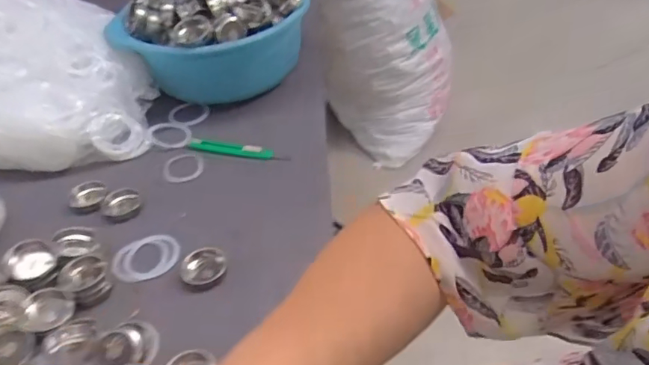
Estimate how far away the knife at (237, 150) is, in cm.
67.9
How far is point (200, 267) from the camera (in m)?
0.528
